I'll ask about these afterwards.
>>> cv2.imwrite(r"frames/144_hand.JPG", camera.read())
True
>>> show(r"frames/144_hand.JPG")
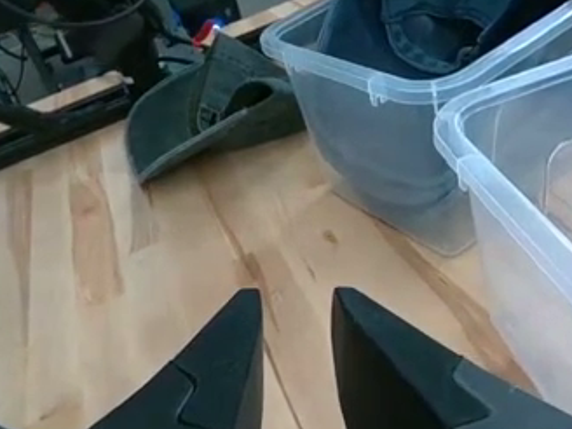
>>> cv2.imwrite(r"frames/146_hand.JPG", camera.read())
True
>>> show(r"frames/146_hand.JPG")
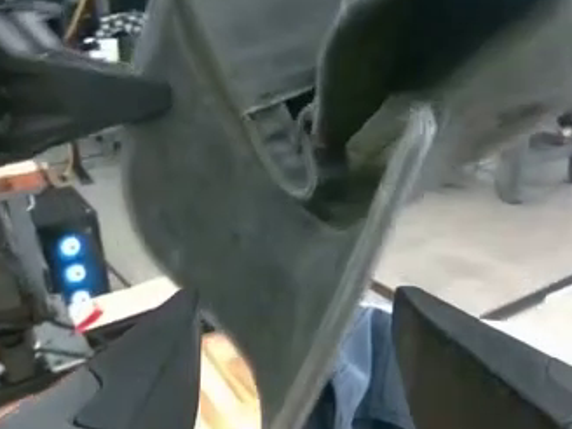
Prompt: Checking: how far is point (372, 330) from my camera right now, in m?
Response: 0.456 m

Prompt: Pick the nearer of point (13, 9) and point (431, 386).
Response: Point (431, 386)

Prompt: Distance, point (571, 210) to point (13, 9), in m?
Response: 3.684 m

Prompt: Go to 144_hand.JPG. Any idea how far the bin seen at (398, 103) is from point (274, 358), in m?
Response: 0.183 m

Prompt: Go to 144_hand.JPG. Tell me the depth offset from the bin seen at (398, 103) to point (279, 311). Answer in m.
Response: 0.077 m

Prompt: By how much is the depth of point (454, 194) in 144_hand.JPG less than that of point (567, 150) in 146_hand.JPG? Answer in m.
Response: 3.489 m

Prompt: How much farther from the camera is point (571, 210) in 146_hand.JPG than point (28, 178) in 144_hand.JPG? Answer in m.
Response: 2.781 m

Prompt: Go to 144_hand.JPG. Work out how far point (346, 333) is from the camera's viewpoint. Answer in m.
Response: 0.094 m

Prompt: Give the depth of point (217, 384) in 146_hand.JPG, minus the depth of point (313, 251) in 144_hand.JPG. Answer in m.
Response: 0.196 m

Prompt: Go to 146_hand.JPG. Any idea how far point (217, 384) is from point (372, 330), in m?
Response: 0.266 m

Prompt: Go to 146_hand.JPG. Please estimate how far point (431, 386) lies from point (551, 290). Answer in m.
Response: 2.780 m

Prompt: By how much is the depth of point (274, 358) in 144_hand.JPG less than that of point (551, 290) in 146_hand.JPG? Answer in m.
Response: 2.212 m

